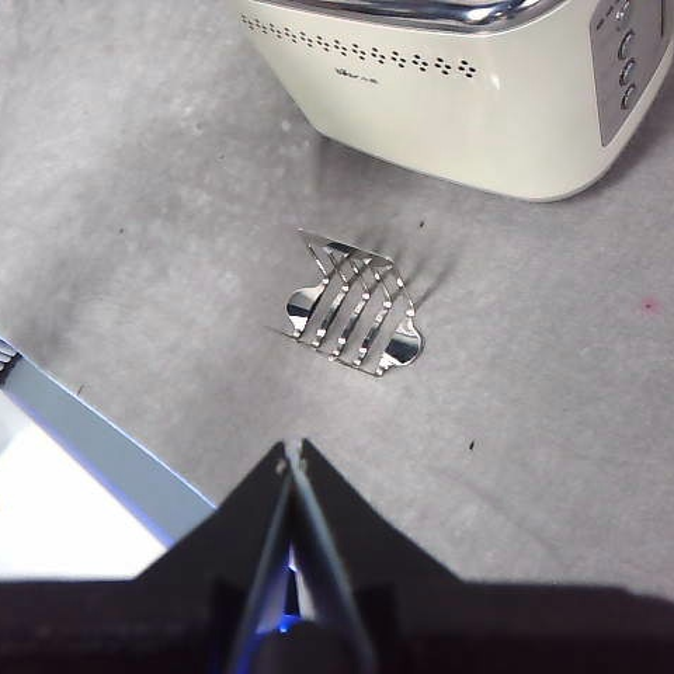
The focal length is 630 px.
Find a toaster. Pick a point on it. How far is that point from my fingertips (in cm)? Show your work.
Where the fingertips would meet: at (298, 486), depth ≈ 12.3 cm
Toaster: at (509, 97), depth ≈ 31.9 cm
Forward = object depth − fingertip depth = 31.9 − 12.3 = 19.6 cm
Right of the fingertips ≈ 10.7 cm
Down from the fingertips ≈ -14.9 cm
Total distance = √(forward² + right² + down²) = √(19.6² + 10.7² + (-14.9)²) = 26.8 cm
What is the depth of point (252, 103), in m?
0.587
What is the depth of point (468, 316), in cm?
42.4
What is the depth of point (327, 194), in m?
0.511
